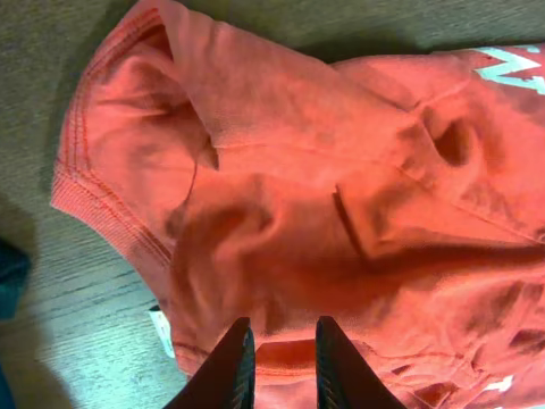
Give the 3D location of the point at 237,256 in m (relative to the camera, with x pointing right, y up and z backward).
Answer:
(-0.016, -0.024, -0.173)

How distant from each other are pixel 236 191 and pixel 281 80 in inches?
2.41

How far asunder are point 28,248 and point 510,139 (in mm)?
242

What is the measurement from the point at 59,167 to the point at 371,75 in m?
0.14

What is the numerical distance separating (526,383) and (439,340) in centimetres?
10.8

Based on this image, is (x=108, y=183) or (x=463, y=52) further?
(x=108, y=183)

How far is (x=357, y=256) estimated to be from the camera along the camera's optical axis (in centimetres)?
18.1

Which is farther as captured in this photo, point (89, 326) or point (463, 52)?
point (89, 326)

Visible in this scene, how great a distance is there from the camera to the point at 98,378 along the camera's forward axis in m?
0.23

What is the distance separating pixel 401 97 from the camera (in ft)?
0.50

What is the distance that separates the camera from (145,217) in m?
0.19

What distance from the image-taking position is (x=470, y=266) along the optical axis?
0.18 metres

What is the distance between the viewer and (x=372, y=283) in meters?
0.17

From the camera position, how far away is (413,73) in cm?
15.0

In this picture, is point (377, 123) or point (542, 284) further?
point (542, 284)

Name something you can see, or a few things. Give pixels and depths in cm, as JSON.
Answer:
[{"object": "rumpled shirt", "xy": [299, 170], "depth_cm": 15.3}]

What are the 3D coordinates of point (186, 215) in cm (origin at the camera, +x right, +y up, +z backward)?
(-4.1, -0.5, -18.1)

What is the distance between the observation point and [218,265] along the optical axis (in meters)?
0.17
